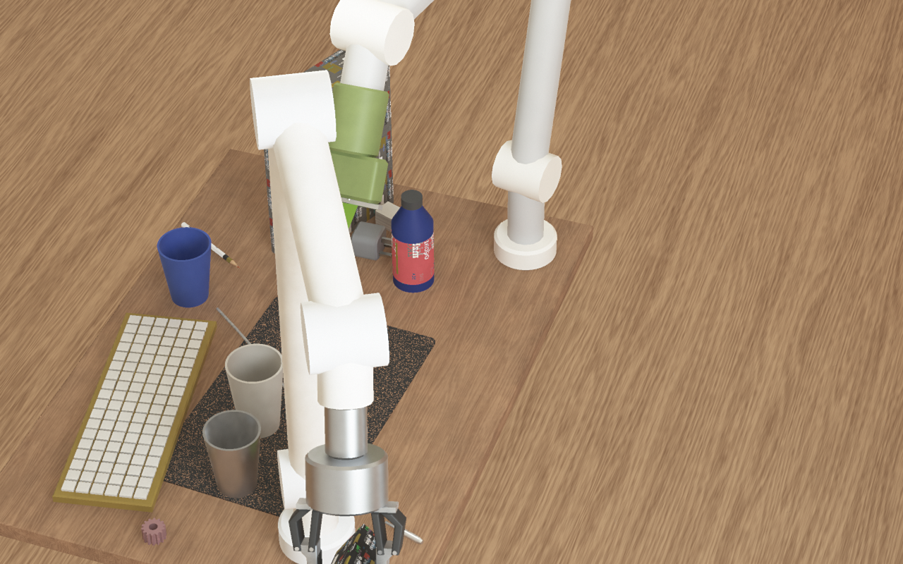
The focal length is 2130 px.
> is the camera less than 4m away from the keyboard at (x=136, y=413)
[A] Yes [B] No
A
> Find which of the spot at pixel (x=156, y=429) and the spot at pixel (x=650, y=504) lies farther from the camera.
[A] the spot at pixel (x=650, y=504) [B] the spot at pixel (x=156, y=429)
A
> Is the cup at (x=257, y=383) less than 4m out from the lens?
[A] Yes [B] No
A
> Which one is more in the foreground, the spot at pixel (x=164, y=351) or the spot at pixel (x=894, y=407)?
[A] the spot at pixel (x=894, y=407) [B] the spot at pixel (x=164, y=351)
B
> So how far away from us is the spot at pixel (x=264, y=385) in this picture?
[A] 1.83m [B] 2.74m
B
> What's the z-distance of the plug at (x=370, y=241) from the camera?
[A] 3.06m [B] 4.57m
A
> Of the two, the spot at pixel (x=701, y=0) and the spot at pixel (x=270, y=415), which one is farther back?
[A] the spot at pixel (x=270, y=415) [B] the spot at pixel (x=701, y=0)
B
